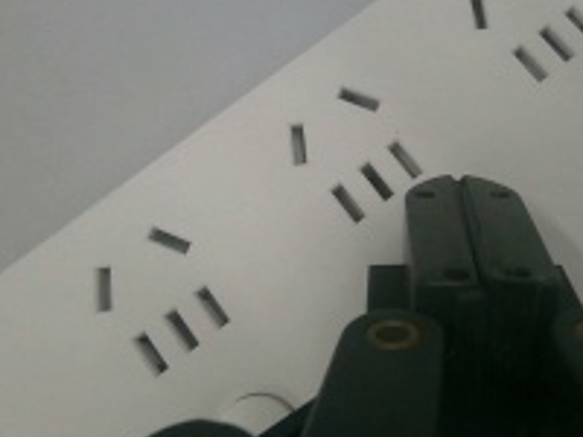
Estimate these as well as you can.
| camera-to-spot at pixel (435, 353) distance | 67 millimeters |
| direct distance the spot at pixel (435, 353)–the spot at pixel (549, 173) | 55 millimeters |
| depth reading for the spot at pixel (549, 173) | 107 millimeters |
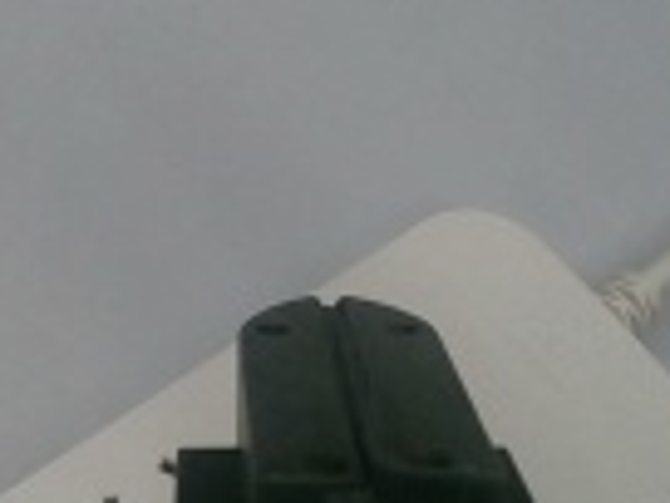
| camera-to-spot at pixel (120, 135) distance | 245 millimeters |
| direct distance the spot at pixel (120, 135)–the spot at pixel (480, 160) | 84 millimeters |
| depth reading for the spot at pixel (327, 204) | 244 millimeters |
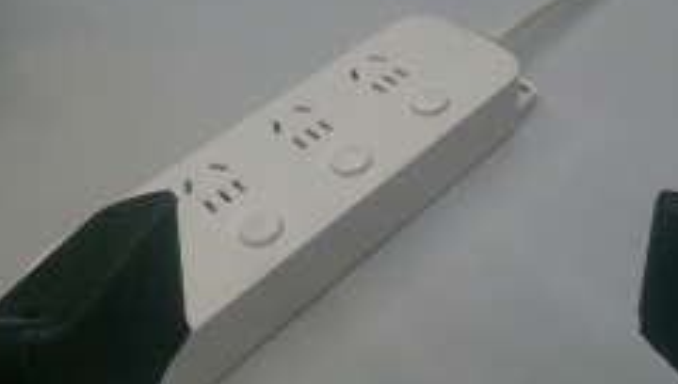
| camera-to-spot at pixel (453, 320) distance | 214 millimeters |
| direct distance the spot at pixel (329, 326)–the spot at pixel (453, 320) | 44 millimeters |
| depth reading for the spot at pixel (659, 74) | 283 millimeters |
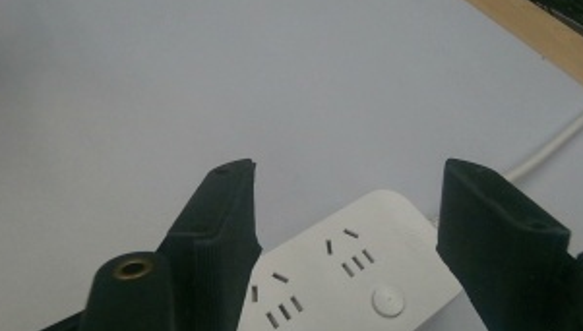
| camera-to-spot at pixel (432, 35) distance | 367 millimeters |
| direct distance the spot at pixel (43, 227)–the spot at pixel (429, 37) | 324 millimeters |
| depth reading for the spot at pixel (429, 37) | 365 millimeters |
